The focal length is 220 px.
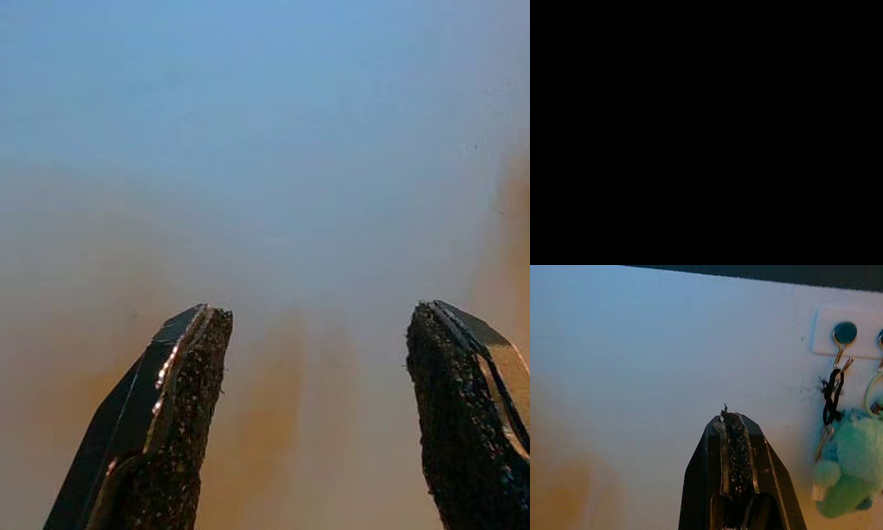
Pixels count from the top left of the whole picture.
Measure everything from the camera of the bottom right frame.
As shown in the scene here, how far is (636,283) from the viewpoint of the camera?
0.195m

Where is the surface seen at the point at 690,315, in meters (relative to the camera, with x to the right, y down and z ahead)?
(-0.014, -0.071, 0.198)

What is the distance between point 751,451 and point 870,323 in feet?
0.613

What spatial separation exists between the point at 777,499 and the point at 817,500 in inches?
5.88

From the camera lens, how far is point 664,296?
19.6cm

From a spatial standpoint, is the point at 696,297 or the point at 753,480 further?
the point at 696,297

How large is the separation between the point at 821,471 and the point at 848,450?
0.027 meters

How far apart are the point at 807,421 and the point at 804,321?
8.8 centimetres

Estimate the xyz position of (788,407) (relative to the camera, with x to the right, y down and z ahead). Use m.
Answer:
(0.073, 0.011, 0.200)

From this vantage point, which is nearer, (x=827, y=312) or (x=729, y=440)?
(x=729, y=440)

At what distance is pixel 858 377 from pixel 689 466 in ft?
0.611

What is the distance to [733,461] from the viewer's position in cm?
7.5

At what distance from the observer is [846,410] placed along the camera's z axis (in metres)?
0.198

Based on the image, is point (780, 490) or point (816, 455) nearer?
point (780, 490)

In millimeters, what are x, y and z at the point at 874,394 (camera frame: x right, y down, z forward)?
(148, 0, 196)

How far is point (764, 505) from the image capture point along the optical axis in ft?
0.215

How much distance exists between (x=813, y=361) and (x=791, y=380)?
0.082 feet

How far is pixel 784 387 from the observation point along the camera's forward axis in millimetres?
199

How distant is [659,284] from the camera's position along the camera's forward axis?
0.638 ft

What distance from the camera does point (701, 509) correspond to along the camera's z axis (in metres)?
0.064

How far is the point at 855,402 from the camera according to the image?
0.198 metres
